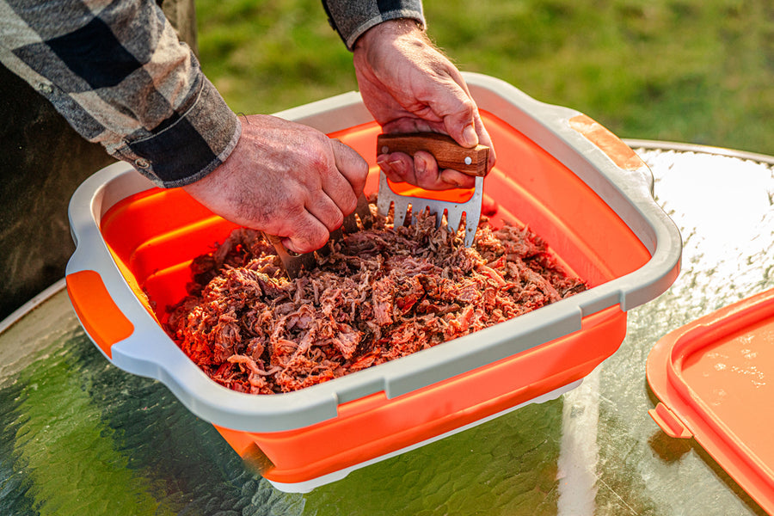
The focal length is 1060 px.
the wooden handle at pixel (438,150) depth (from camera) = 94.1 cm
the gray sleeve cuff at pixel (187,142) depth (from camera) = 78.9 cm
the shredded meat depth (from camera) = 87.0 cm
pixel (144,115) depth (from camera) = 76.8 cm
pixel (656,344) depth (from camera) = 93.0 cm
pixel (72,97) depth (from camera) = 75.5 cm
